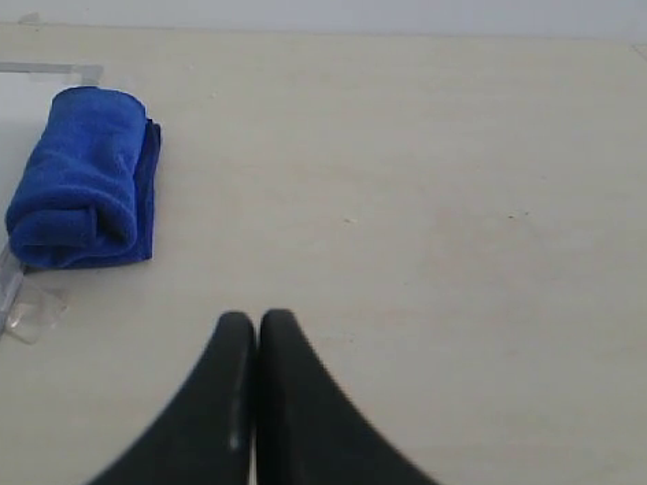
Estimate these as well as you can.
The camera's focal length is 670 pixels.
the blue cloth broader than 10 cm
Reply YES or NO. NO
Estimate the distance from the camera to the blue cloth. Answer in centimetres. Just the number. 36.5
